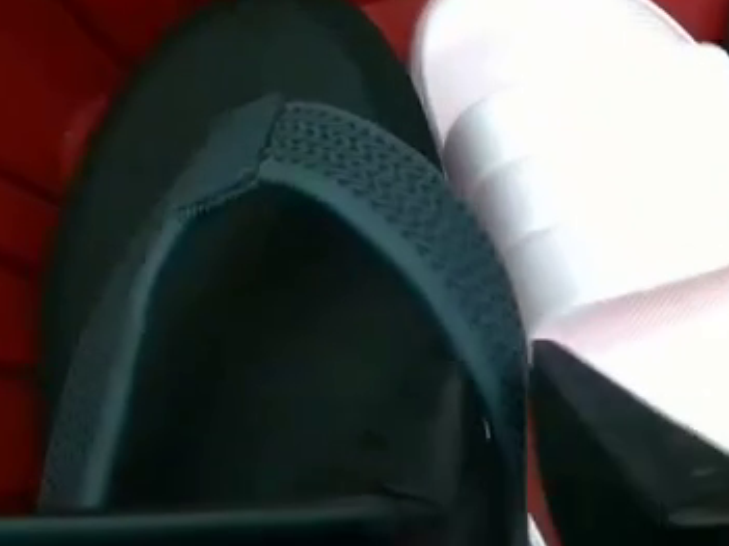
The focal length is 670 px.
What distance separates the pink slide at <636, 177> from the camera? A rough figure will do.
17 cm
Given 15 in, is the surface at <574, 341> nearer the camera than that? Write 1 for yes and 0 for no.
1
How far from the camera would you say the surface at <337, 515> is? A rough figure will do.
4 cm
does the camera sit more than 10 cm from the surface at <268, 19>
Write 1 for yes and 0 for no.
1
